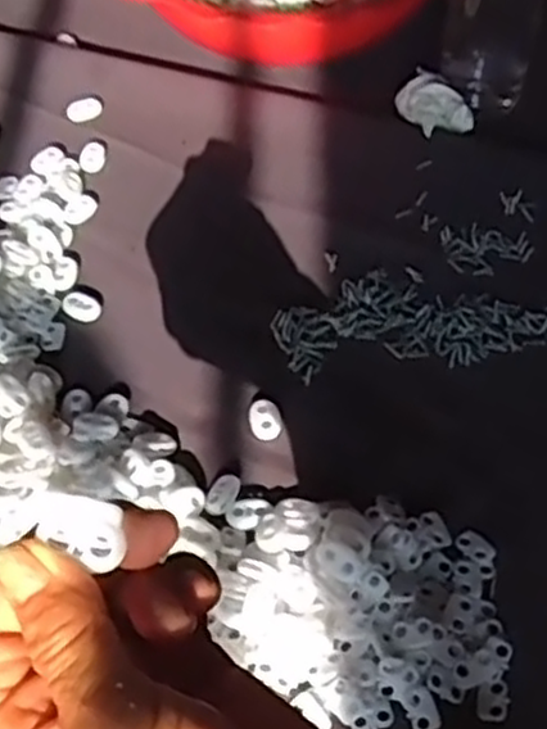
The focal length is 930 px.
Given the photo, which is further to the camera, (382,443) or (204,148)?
(204,148)

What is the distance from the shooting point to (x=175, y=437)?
47.2cm

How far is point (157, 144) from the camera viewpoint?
614mm

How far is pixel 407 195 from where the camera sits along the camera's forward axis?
0.567 m

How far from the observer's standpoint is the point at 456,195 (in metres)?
0.577

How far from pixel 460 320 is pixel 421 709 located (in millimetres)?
217

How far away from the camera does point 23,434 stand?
0.444 m

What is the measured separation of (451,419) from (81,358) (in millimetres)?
199

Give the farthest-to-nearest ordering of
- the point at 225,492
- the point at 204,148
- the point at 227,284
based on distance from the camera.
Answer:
the point at 204,148, the point at 227,284, the point at 225,492

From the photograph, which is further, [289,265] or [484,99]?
[484,99]

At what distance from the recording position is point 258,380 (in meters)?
0.492

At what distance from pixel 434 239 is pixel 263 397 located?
5.92 inches

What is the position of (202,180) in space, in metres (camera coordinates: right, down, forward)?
(-0.044, -0.112, 0.588)

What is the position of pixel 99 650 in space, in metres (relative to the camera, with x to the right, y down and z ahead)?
(-0.040, 0.065, 0.208)

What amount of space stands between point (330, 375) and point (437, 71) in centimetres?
26.6

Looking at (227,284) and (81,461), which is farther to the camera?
(227,284)

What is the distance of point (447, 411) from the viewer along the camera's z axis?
0.473 meters

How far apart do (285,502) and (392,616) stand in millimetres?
74

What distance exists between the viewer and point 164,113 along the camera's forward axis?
628 mm

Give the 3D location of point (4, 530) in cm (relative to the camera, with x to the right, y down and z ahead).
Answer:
(-12.2, 7.6, 42.2)

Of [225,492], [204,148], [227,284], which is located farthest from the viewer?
[204,148]

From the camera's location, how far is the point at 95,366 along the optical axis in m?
0.503

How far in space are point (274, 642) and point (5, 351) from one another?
0.216 meters
